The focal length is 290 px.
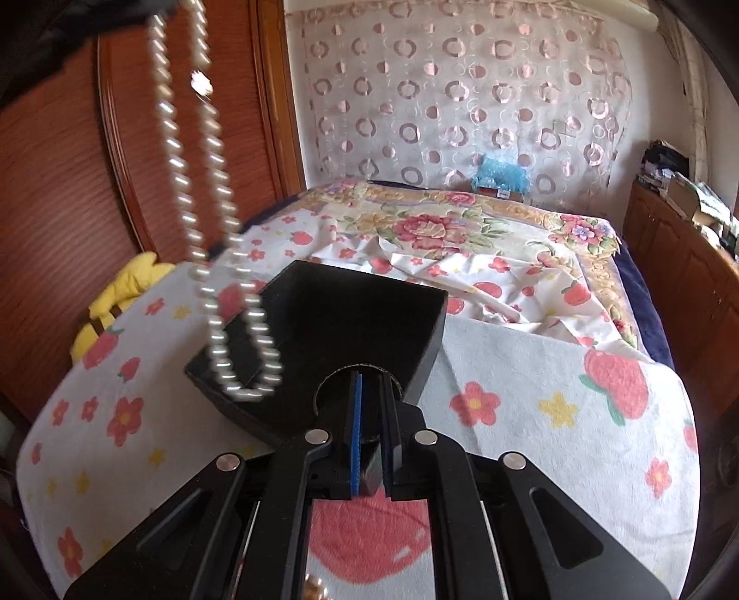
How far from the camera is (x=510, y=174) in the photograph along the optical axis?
4.990ft

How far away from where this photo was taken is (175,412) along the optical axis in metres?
0.186

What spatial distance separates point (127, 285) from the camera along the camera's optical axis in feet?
1.492

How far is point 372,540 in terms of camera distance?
0.119 m

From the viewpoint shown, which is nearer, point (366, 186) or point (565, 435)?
point (565, 435)

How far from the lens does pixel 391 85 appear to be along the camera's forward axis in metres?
1.445

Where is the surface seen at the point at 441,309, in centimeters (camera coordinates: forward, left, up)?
(16.7, -4.4, 0.1)

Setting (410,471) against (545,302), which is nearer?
(410,471)

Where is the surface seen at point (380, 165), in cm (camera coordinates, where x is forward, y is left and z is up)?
(188.7, -8.6, 106.1)

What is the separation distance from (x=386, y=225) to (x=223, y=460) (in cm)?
102.4

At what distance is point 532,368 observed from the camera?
19.4 cm

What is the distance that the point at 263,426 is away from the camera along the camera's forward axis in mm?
123

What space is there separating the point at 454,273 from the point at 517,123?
1.429 m

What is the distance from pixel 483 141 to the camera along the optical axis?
1508mm

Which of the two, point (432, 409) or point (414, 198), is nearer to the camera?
point (432, 409)

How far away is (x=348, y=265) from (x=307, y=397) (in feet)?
1.952

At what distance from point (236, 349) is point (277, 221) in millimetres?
904

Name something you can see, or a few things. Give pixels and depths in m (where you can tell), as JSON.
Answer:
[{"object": "silver bangle", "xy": [365, 369]}, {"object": "black box", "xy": [323, 323], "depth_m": 0.236}, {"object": "necklace", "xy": [210, 303]}, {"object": "wooden wardrobe", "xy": [59, 184]}]
